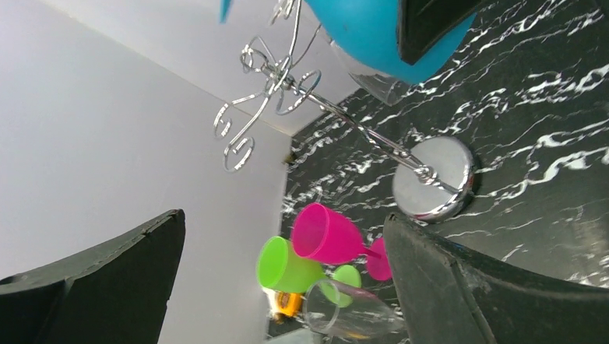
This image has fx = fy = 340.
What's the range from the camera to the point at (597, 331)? roughly 5.2 centimetres
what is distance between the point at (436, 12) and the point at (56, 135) roughly 70.2 centimetres
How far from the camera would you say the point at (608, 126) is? roughly 40.4 centimetres
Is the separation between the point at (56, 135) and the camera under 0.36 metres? no
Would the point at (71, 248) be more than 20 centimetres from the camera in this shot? yes
